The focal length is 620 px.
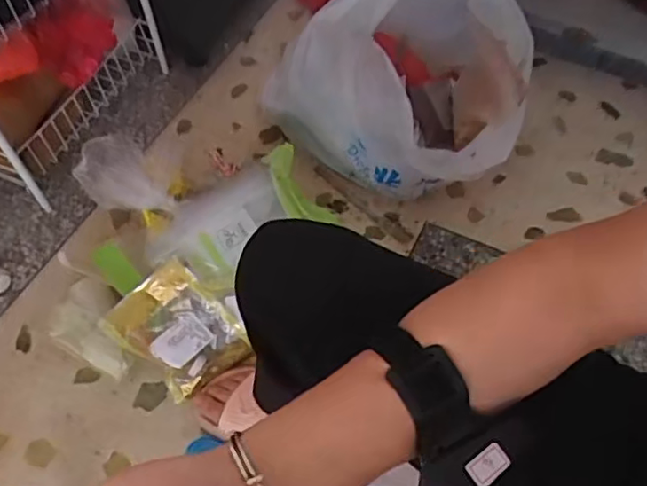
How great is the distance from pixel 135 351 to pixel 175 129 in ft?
1.542

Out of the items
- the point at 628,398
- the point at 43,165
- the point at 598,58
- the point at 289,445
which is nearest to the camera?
the point at 289,445

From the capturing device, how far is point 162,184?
0.922 m

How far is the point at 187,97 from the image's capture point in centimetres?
127.5

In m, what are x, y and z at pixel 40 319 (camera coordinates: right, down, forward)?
(-0.418, 0.114, 0.933)

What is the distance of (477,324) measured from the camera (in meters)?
0.346

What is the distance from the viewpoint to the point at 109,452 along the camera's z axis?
2.719 feet

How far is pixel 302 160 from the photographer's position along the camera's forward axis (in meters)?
1.135

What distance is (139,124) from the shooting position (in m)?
1.179

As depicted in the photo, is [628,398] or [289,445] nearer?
[289,445]

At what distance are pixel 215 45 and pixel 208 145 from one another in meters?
0.326

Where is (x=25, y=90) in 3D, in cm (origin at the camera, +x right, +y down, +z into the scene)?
(-46.7, -23.9, 99.6)

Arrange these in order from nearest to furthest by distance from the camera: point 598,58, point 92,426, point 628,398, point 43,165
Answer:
point 628,398
point 92,426
point 43,165
point 598,58

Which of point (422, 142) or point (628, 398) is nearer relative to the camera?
point (628, 398)

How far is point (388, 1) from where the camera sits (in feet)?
3.557

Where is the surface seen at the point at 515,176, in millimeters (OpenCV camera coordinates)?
(357, -124, 1133)

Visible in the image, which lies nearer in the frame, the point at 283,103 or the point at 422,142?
the point at 283,103

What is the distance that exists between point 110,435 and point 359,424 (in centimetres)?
61.5

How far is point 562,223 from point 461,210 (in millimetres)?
177

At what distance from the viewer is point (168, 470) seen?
0.311 meters

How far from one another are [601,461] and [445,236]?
0.627 metres

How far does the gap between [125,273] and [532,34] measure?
879 millimetres

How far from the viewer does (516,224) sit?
1.055 m
